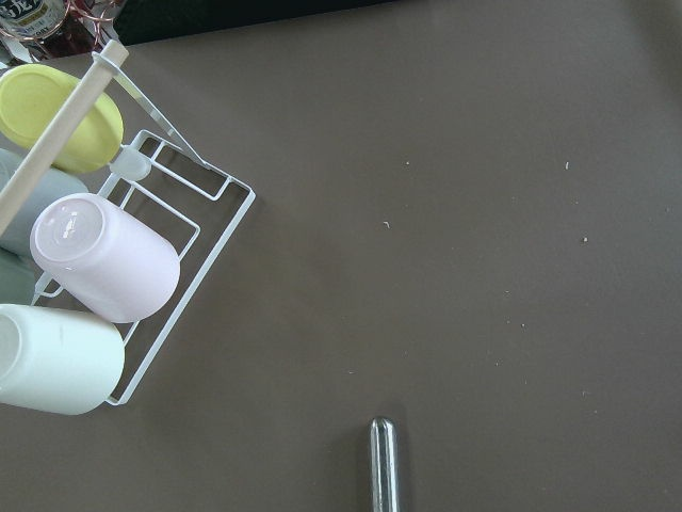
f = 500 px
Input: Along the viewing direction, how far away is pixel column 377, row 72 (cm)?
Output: 49.4 centimeters
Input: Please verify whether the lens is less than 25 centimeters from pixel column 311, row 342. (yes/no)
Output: no
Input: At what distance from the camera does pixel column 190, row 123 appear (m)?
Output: 0.497 meters
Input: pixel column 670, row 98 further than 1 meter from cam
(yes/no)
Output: no
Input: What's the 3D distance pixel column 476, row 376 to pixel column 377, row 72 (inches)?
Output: 12.0 inches
